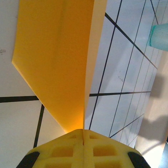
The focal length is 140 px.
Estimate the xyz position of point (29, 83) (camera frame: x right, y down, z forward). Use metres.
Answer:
(-0.042, -0.001, 0.107)

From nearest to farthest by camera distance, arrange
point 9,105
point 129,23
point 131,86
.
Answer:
point 9,105 < point 129,23 < point 131,86

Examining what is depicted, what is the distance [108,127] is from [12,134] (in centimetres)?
21.0

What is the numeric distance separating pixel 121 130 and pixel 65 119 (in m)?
0.27

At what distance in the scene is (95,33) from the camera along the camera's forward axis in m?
0.16

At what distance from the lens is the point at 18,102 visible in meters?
0.10

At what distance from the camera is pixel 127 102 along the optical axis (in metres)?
0.34

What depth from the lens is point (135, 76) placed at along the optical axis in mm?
345

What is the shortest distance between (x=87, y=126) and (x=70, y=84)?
96 mm

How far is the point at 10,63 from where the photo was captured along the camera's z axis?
0.295 feet

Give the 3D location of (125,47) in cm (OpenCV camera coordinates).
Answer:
(7.0, -6.3, 24.2)

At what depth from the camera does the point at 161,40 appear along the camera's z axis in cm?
34.3

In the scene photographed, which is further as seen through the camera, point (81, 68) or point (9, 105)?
point (81, 68)

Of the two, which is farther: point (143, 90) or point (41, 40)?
point (143, 90)

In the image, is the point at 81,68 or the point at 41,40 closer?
the point at 41,40

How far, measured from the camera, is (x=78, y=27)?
0.402 ft

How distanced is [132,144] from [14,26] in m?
0.65

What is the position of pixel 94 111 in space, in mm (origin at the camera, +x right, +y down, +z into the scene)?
(15, 40, 210)

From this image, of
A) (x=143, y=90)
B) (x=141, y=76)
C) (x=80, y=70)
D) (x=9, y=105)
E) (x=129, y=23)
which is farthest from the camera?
(x=143, y=90)

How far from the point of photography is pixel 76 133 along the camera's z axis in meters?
0.08

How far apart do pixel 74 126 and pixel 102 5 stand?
5.40 inches

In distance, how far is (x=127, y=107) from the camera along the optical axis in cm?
35.9

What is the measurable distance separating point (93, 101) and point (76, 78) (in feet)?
0.23
